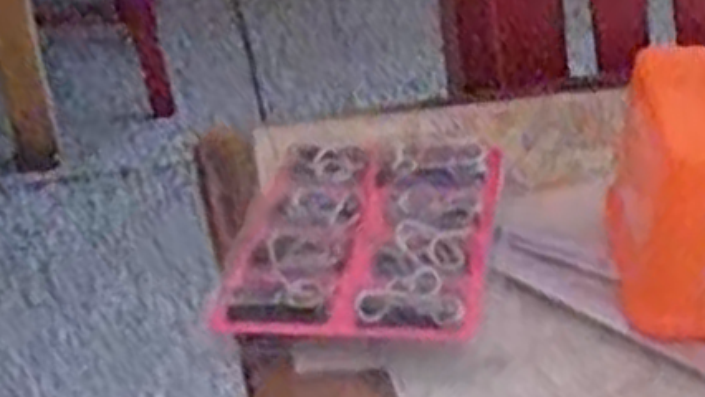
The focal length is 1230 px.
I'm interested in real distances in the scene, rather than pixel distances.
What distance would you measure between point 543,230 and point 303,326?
0.417 ft

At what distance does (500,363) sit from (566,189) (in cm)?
14.0

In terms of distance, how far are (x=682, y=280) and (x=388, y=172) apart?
0.547 feet

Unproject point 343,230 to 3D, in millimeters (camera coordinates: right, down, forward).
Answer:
(-4, 15, 570)

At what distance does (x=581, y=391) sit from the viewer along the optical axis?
0.49 metres

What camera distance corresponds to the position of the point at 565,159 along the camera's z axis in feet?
2.09

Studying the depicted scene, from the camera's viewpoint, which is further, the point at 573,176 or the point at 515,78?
the point at 515,78

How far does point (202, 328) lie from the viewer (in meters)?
0.51

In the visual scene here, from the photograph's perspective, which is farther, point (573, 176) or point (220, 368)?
point (573, 176)

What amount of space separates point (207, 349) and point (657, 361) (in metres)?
0.19

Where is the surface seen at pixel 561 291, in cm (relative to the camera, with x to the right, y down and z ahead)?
(9.2, 4.1, 53.3)

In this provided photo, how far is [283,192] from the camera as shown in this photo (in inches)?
23.51

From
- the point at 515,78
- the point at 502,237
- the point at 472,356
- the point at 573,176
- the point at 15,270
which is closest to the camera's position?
the point at 15,270

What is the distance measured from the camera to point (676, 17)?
81.0cm

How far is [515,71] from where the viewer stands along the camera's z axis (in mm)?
796

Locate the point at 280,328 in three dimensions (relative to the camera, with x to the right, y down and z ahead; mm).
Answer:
(-30, 54, 515)

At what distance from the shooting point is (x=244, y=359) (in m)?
0.51

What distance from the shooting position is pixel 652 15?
80.4 centimetres

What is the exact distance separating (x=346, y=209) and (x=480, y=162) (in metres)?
0.07

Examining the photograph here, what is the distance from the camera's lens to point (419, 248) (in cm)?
53.6

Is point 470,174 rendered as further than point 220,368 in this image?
Yes

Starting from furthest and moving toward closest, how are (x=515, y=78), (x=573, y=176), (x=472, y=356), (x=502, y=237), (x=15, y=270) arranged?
(x=515, y=78), (x=573, y=176), (x=502, y=237), (x=472, y=356), (x=15, y=270)

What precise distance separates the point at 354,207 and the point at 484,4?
0.804 feet
